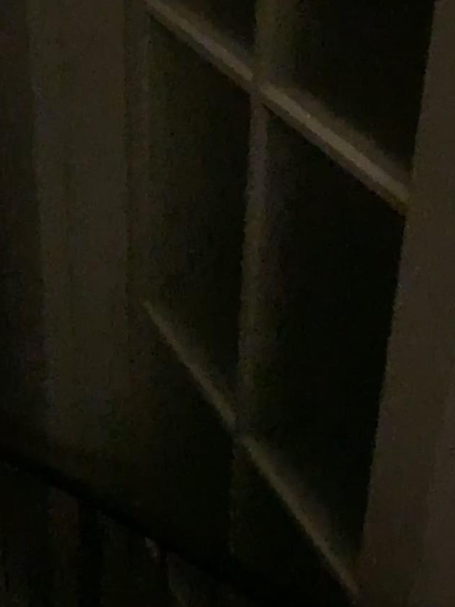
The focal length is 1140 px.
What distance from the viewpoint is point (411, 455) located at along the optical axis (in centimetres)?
159

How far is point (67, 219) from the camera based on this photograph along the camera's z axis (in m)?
3.12

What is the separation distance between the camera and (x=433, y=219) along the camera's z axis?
1.47m

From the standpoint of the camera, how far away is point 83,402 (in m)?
3.49

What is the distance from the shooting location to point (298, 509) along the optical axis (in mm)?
2400

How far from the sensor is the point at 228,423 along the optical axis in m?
2.74

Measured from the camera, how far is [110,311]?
10.8 ft

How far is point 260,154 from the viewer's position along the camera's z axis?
2300 millimetres

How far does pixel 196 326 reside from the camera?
3.18 metres

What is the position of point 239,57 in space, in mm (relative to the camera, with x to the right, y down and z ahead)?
(25, -519, 2413)
